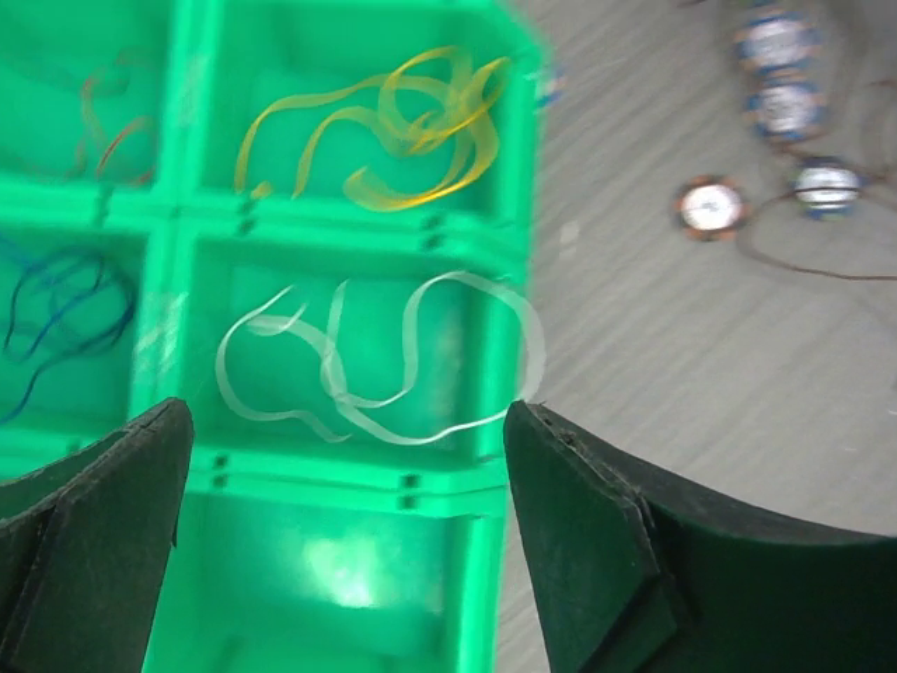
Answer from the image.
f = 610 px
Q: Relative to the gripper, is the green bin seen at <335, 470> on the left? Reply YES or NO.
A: YES
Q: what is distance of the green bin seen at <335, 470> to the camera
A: Approximately 11.1 inches
